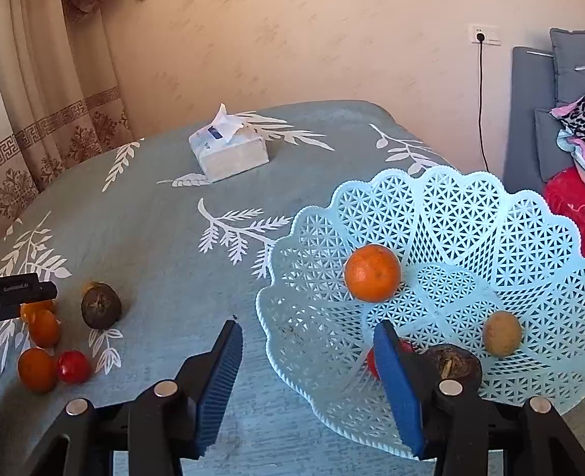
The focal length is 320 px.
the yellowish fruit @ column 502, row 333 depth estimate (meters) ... 0.148
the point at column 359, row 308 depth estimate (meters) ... 0.216
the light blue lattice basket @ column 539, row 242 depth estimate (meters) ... 0.176
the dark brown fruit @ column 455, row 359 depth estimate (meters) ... 0.137
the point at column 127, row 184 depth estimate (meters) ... 0.478
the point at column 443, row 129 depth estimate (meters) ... 1.232
